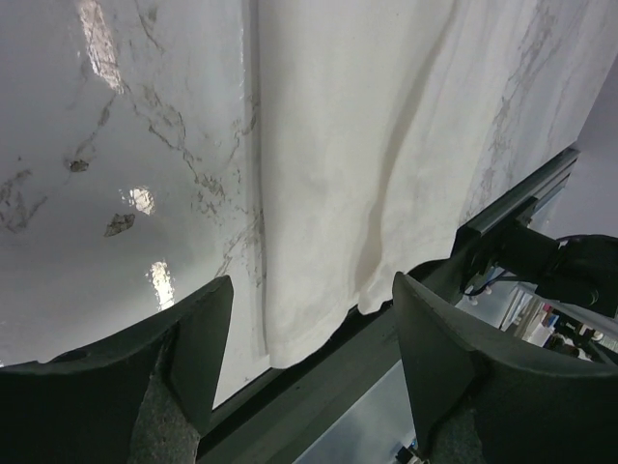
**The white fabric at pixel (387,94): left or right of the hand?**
right

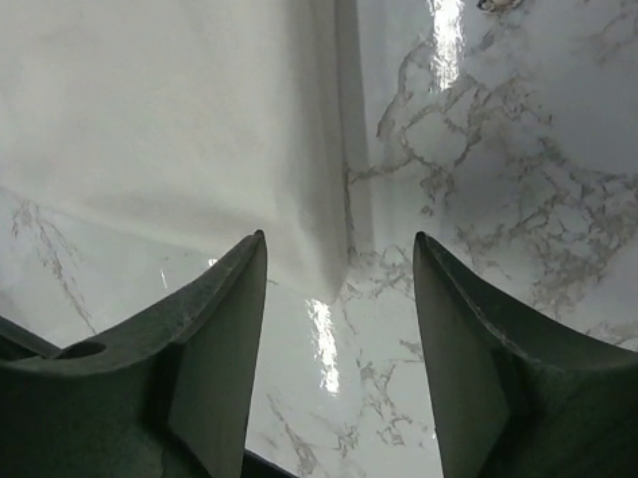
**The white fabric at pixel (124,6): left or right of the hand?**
left

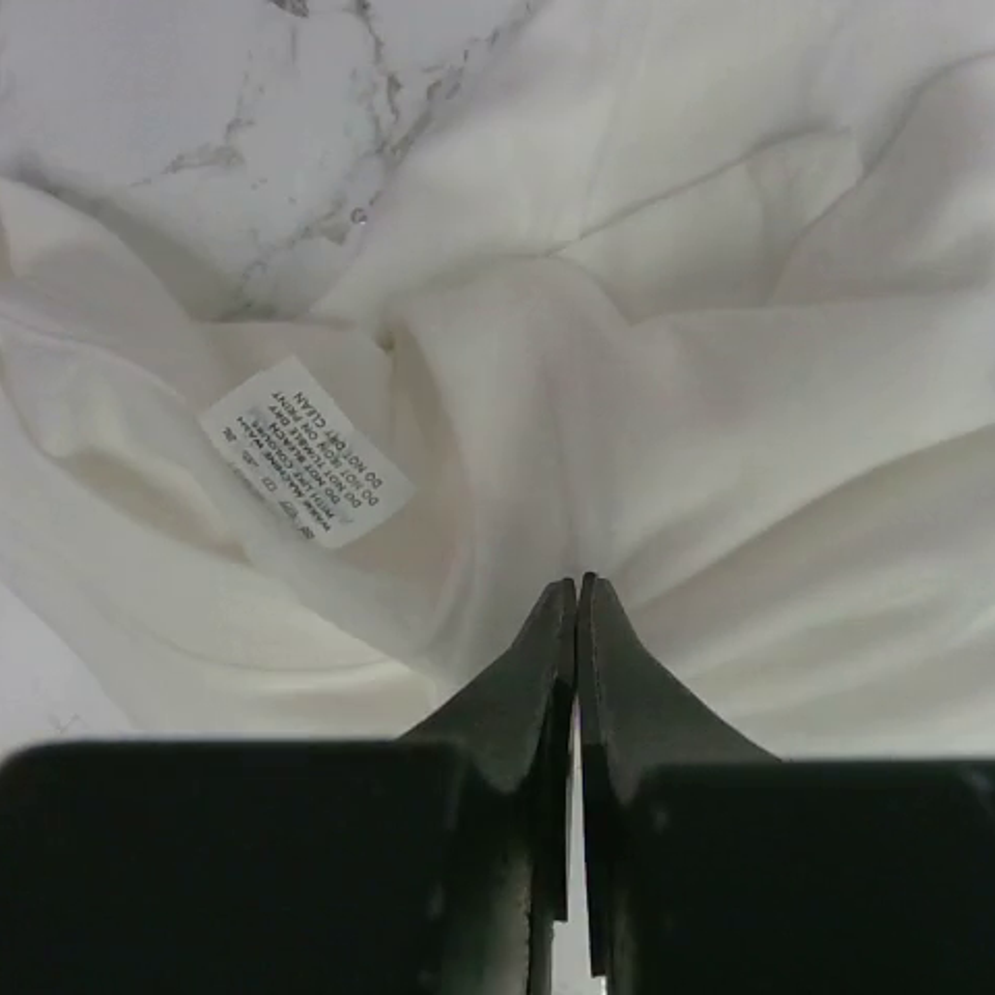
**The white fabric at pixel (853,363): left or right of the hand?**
right

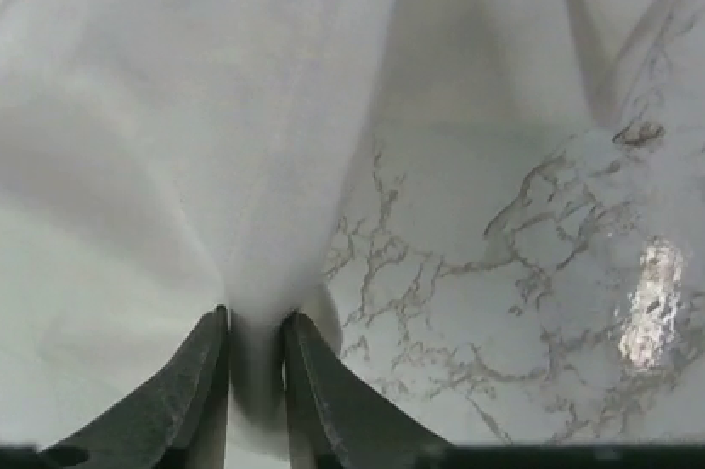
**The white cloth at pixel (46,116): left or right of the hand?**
left

